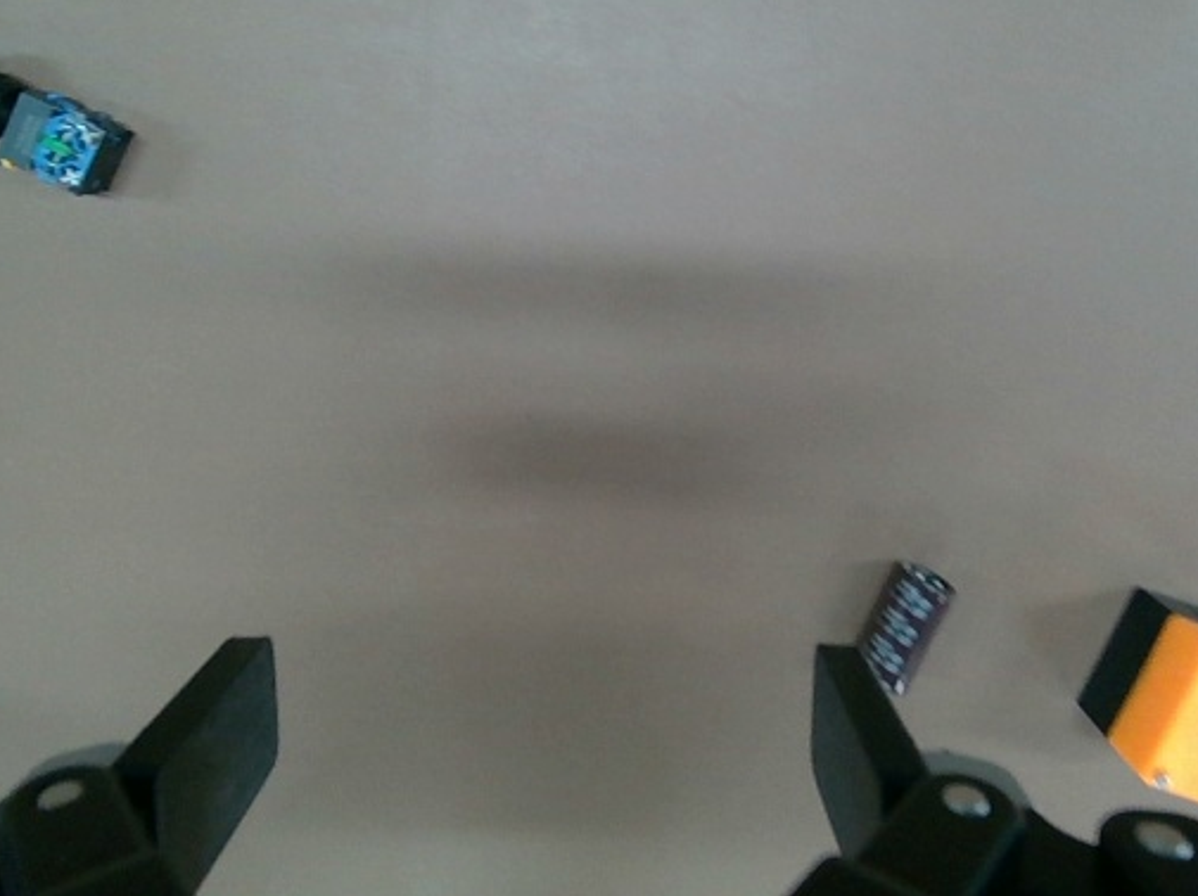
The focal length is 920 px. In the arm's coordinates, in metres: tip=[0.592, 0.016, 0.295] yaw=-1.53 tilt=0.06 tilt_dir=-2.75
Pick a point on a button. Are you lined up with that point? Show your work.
Button: at (27, 129)
Where the gripper would land: (573, 352)
Offset right in the image ≈ -0.238 m
Offset up in the image ≈ 0.110 m
Image right, in the arm's axes = (cos(yaw), sin(yaw)) = (cos(-1.53), sin(-1.53)) = (0.041, -0.999)
Image up, in the arm's axes = (-sin(yaw), cos(yaw)) = (0.999, 0.041)
Move = offset right × image right + offset up × image up = -0.238 × (0.041, -0.999) + 0.110 × (0.999, 0.041) = (0.100, 0.242) m
New position = tip + move = (0.592, 0.016) + (0.100, 0.242) = (0.692, 0.258) m
Length of the move = √(0.100² + 0.242²) = 0.262 m
Lined up (within 0.02 m)? 0.262 ≥ 0.02, so no
